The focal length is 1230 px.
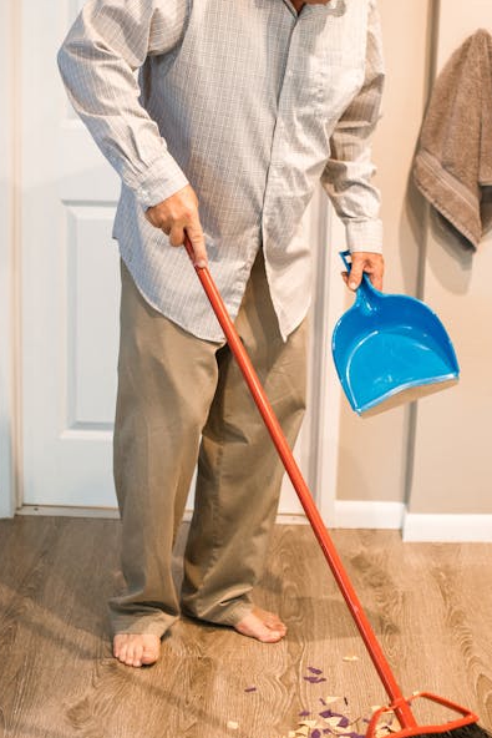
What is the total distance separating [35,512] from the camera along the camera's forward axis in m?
3.08

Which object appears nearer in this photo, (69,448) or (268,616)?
(268,616)

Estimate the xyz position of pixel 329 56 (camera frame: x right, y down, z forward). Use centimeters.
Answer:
(14, -54, 209)

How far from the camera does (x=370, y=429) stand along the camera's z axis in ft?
9.69

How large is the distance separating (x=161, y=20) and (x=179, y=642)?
1.20 m

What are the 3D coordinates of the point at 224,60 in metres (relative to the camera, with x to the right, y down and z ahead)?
(-0.04, -0.53, 2.07)

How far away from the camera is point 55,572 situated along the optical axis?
278 centimetres

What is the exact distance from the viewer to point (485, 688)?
2.31 metres

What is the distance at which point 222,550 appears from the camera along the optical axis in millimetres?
2483

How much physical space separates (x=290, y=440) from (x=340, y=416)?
0.49 metres

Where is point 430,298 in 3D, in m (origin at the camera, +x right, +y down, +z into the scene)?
(0.42, -0.16, 2.78)

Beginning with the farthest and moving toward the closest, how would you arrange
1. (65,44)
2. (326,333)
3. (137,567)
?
(326,333)
(137,567)
(65,44)

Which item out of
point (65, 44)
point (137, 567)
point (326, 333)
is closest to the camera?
point (65, 44)

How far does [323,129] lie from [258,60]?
0.59ft

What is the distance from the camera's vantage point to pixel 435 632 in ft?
8.23

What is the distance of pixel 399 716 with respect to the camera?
6.23ft

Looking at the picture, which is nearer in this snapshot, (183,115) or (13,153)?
(183,115)

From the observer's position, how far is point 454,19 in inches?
102

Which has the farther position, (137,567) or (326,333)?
(326,333)

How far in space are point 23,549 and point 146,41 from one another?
1.33 metres

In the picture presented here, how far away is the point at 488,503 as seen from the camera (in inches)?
115

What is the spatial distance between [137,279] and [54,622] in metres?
0.78

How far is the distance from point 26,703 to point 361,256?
1004mm
